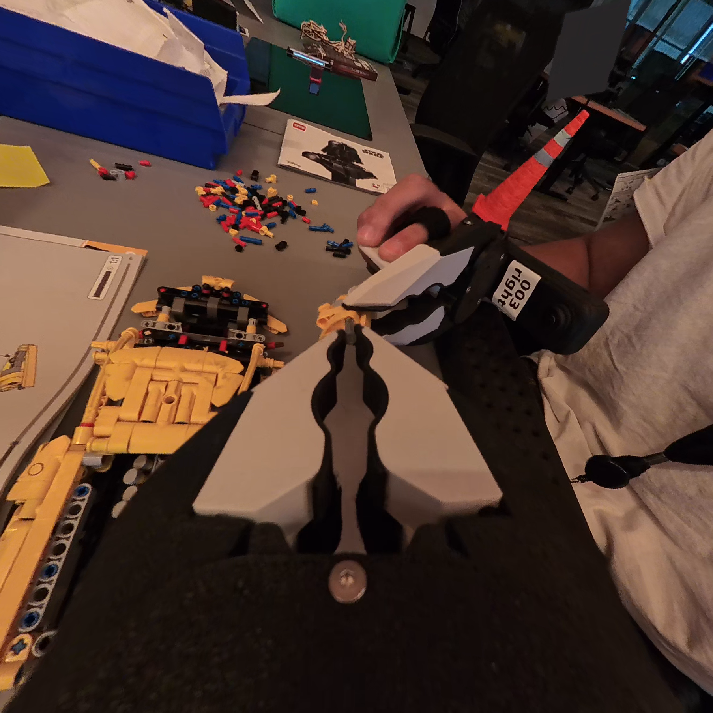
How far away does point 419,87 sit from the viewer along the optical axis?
149.56 inches

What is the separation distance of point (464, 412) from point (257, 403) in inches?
2.27

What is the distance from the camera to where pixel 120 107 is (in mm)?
357

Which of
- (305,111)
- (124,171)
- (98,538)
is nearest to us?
(98,538)

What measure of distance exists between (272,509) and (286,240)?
1.193 feet

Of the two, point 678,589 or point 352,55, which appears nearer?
point 678,589

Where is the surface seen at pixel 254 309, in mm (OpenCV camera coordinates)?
(-89, -40, 278)

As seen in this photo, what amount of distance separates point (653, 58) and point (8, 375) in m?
6.445

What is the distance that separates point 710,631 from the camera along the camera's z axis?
0.752 ft

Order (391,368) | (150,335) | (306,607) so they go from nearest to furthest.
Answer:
(306,607)
(391,368)
(150,335)

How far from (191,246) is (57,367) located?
167mm

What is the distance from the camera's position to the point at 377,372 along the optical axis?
0.338 ft

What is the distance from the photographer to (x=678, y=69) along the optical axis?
12.346 feet

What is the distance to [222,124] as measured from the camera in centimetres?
37.8

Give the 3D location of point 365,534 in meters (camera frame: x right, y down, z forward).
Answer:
(0.007, 0.124, 0.218)

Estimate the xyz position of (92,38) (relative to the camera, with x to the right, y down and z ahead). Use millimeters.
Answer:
(-253, -304, 309)

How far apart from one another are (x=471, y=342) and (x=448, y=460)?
0.286 m

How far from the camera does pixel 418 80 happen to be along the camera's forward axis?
3.964 metres

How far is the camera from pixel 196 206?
1.209 ft

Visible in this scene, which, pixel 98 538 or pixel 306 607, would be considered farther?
pixel 98 538

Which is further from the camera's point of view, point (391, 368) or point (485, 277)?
point (485, 277)

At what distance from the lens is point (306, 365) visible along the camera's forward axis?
0.346ft

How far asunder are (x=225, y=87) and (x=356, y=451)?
55.3cm
